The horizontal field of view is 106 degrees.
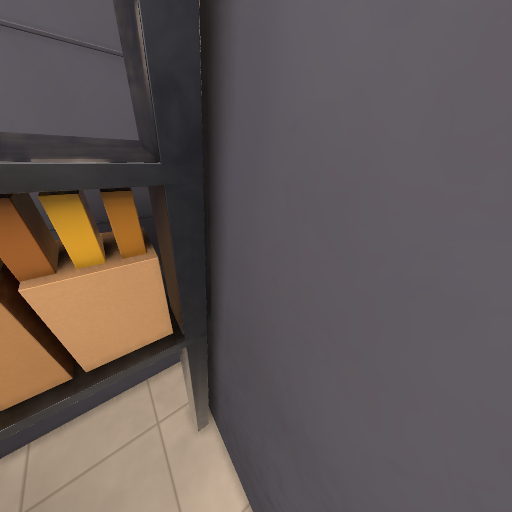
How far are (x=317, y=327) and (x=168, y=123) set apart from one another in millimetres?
305

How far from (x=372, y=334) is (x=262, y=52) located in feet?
0.937

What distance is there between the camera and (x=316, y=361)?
0.787 ft

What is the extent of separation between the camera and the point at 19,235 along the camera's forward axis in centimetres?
25.0

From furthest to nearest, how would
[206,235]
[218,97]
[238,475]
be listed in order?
[238,475] → [206,235] → [218,97]

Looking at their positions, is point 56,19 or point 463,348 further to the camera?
point 56,19

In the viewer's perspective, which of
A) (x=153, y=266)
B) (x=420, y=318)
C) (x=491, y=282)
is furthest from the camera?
(x=153, y=266)

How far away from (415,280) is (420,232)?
0.034m

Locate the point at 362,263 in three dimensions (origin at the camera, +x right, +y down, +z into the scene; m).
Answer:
(0.089, 0.006, 0.161)

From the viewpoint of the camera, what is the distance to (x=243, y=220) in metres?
0.293

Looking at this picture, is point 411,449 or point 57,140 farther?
point 57,140

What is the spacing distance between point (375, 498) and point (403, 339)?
0.222 metres

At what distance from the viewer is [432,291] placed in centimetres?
12.7

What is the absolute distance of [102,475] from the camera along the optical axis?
85.6 cm

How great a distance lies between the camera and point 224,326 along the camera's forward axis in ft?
1.635

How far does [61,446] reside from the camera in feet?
2.980

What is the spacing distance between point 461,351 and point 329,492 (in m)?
0.345

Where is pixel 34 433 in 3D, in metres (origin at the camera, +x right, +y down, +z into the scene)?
(-1.025, 0.822, 0.888)

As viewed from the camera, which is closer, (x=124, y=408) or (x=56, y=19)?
(x=56, y=19)

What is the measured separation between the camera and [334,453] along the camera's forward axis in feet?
0.847

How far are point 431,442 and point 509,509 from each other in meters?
0.040

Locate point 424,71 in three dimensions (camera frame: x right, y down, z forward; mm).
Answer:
(92, -101, 105)

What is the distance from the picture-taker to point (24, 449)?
886mm
